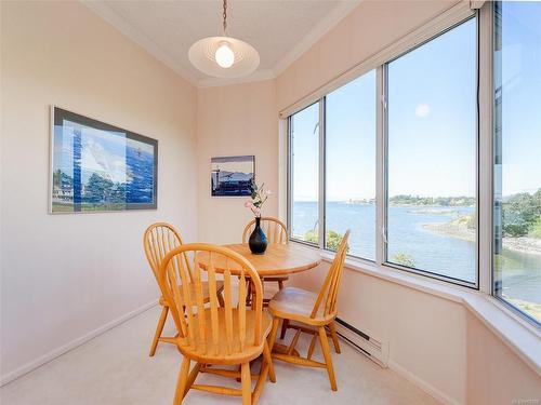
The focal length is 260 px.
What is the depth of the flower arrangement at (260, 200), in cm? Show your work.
Opposite edges: (263, 183), (250, 211)
Actual size ≈ 24.1 cm
Size in the image = √((263 − 250)² + (211 − 183)²) = 31 px
Distance from the camera = focal length × actual size ÷ size in the image = 260 × 24.1 ÷ 31 = 202.1 cm
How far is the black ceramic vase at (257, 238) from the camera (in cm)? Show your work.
Opposite edges: (257, 217), (257, 254)
Actual size ≈ 29.1 cm
Size in the image = 254 − 217 = 37 px
Distance from the camera = focal length × actual size ÷ size in the image = 260 × 29.1 ÷ 37 = 204.5 cm
